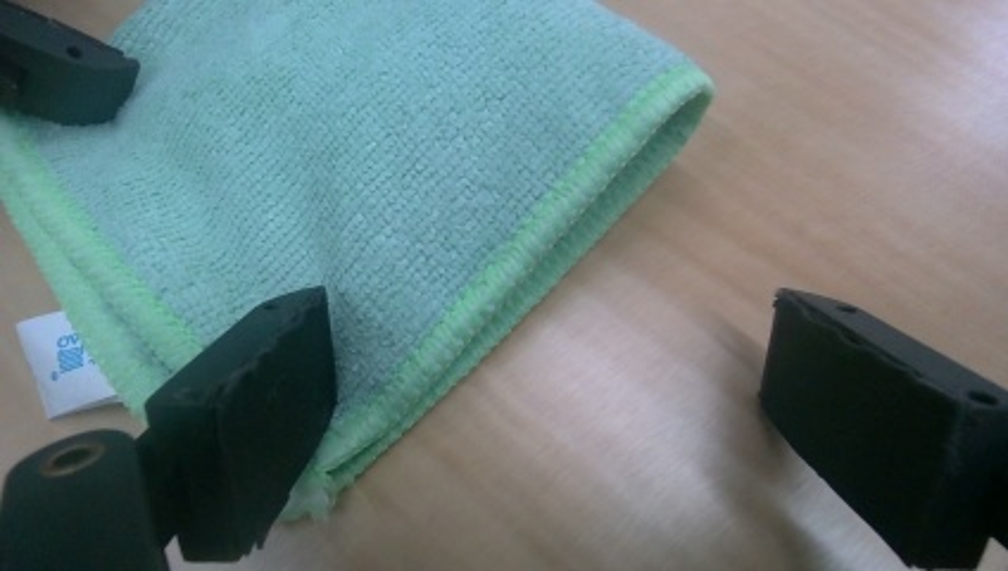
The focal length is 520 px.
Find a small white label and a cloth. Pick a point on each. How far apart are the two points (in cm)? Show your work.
Small white label: pixel (74, 388), depth ≈ 10.3 cm
Cloth: pixel (393, 151), depth ≈ 9.6 cm
Gap in the image plane ≈ 8.0 cm
Depth gap = 10.3 - 9.6 = 0.7 cm
Distance = √(gap in the image plane² + depth gap²) = √(8.0² + 0.7²) = 8.0 cm
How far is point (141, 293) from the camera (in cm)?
9.6
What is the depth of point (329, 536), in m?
0.093
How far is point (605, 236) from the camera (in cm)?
11.5
